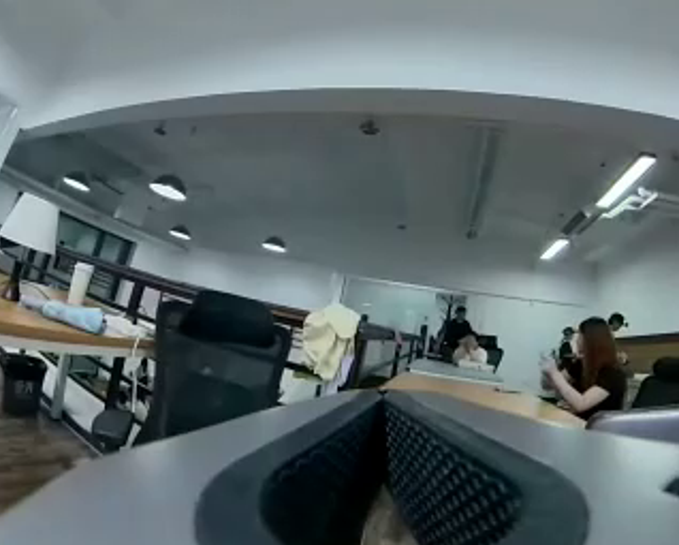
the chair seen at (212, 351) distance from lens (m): 1.17
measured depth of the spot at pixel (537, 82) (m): 1.24
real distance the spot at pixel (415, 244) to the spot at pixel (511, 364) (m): 2.97
